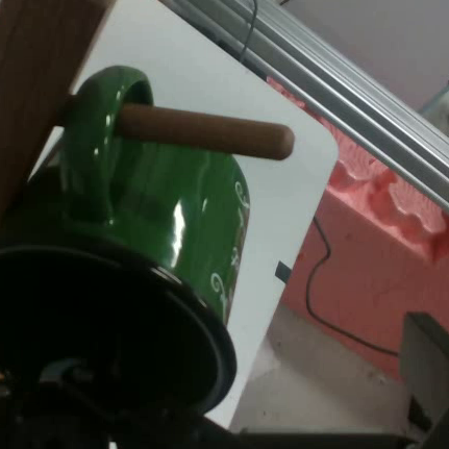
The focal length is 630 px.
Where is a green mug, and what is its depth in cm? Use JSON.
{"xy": [152, 237], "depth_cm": 17.1}
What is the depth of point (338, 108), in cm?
86.6
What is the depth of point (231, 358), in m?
0.178
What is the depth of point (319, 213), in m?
1.057
